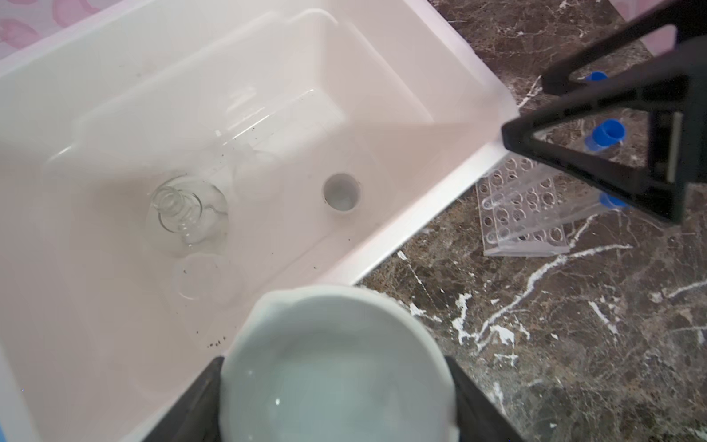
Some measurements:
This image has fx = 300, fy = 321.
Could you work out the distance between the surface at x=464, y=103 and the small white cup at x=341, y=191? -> 6.8 inches
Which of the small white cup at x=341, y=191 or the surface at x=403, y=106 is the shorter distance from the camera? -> the surface at x=403, y=106
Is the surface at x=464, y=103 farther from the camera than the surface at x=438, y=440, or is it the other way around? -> the surface at x=464, y=103
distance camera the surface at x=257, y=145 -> 14.0 inches
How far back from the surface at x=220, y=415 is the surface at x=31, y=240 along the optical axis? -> 4.1 inches
